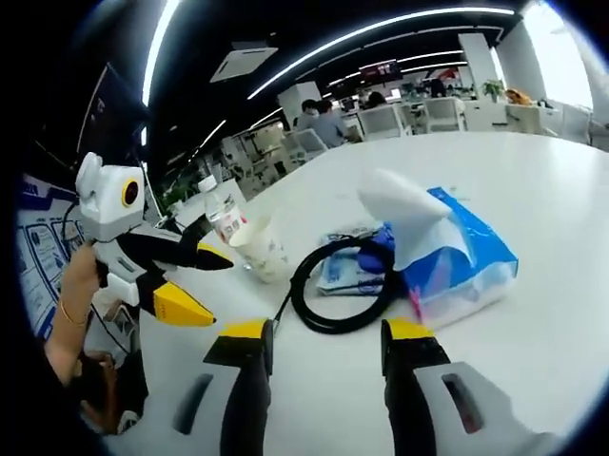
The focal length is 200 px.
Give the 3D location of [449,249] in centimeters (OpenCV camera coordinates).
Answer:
(9.6, 1.2, 12.7)

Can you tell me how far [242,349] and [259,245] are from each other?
0.192 m

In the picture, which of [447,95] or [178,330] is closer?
[178,330]

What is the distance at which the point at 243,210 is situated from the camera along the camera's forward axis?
2.398 ft

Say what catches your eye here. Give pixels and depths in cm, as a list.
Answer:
- cup (259,252): 25.9 cm
- coil (338,290): 22.6 cm

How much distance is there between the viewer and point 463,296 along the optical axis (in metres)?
0.127

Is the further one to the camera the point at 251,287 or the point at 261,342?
the point at 251,287

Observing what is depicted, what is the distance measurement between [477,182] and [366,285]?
0.317m

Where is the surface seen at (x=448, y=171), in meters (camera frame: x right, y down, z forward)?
(0.297, -0.142, 0.383)

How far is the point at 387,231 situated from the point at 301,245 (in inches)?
6.39

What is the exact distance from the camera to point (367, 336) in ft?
0.566

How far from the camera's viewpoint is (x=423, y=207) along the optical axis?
0.153m

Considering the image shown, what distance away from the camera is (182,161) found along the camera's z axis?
397.9 centimetres

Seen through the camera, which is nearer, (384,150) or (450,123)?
(384,150)

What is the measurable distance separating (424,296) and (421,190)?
8.9cm

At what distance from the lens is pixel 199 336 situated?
9.54 inches

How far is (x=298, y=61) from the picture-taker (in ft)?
10.425

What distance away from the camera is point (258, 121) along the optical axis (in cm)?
471.9
